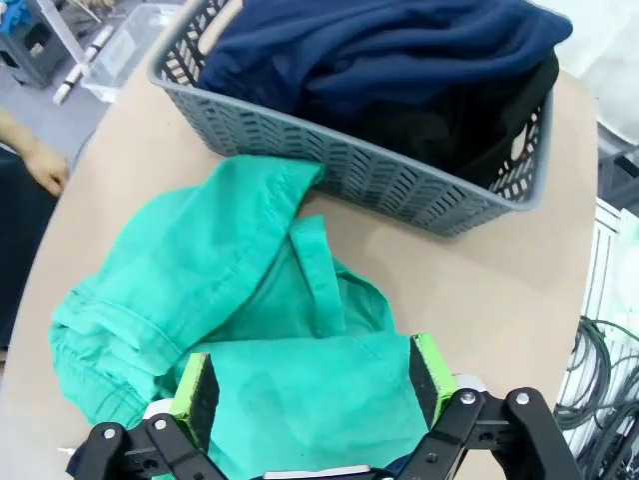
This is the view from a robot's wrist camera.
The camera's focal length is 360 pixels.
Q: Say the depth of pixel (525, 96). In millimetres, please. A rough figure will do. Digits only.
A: 214
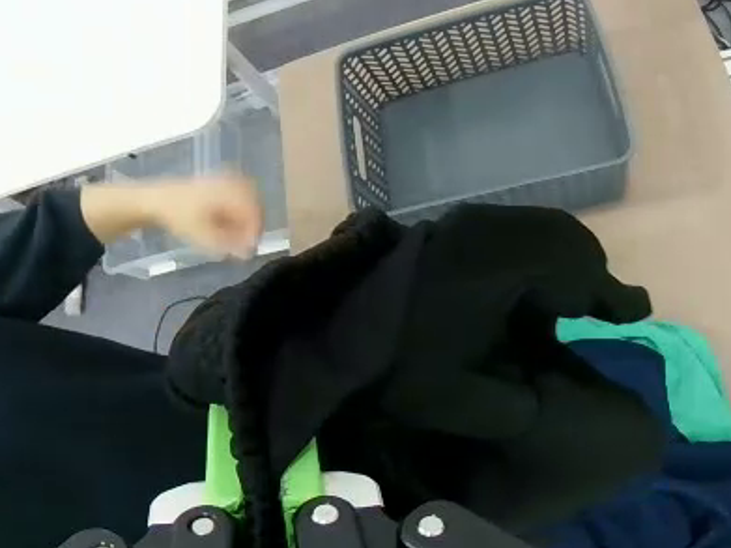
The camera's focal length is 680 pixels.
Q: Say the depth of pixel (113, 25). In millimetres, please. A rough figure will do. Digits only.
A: 1134
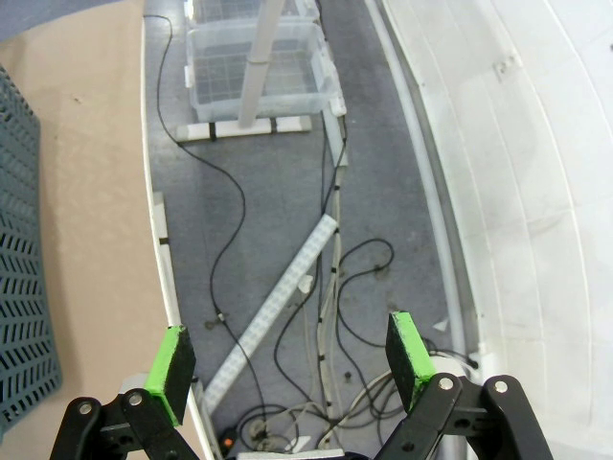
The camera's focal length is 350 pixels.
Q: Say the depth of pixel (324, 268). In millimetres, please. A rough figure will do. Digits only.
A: 1242
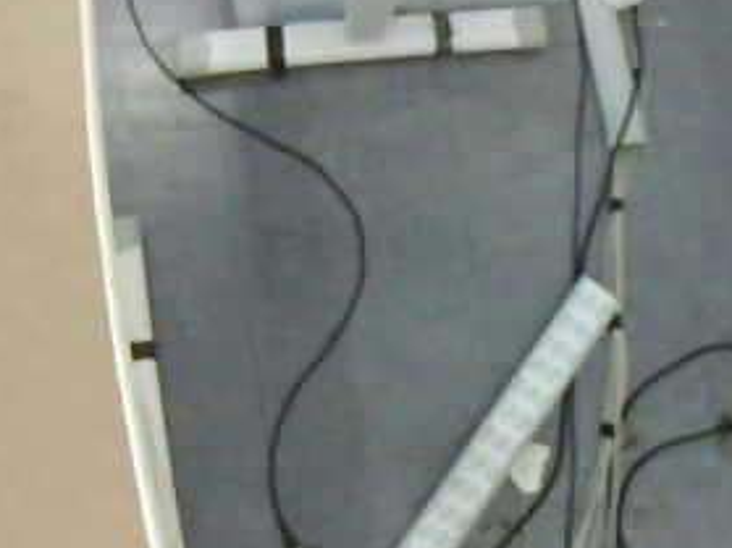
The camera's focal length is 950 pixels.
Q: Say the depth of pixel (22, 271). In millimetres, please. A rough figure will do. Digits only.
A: 308
